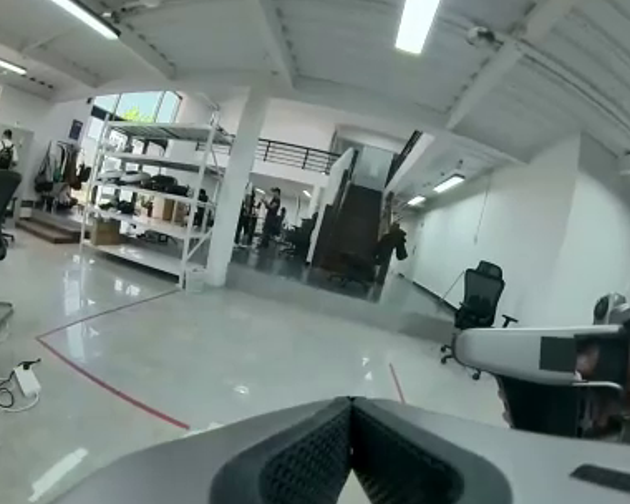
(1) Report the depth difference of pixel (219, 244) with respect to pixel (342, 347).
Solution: 92 cm.
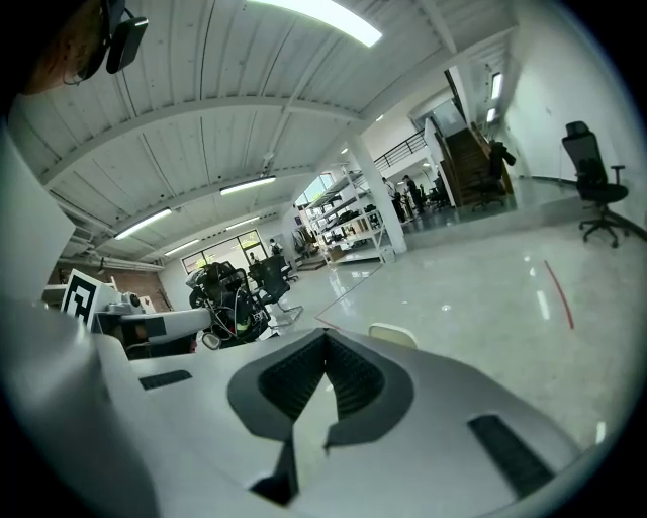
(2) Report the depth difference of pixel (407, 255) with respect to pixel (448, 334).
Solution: 179 cm.
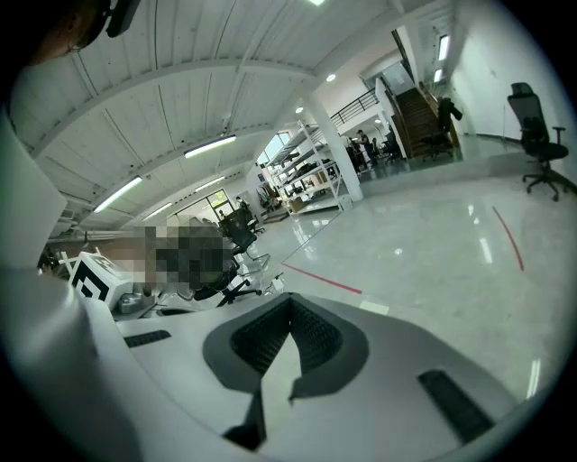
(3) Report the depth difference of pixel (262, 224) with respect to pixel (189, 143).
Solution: 337 cm.
